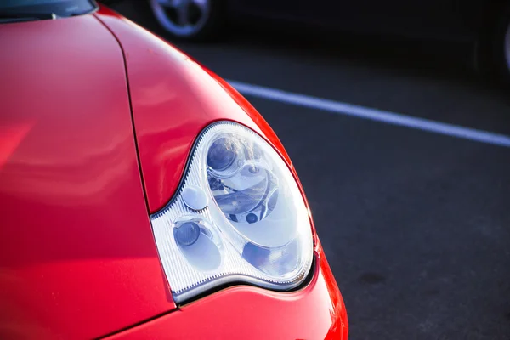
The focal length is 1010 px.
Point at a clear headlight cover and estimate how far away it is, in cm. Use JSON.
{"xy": [234, 218], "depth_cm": 272.2}
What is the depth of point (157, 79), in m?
2.97
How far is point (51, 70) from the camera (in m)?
3.00
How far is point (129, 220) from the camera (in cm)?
253.7
